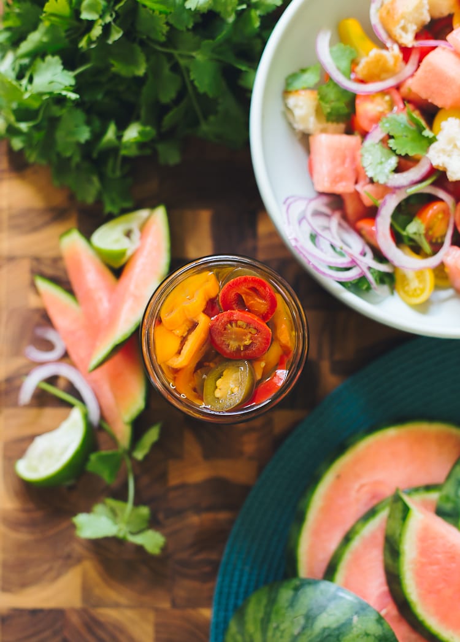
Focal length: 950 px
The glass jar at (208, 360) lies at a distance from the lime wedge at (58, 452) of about 14 centimetres.
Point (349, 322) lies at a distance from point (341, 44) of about 16 centimetres.
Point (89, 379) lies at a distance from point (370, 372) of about 16 centimetres.
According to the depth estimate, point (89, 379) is 55 centimetres from the camera.
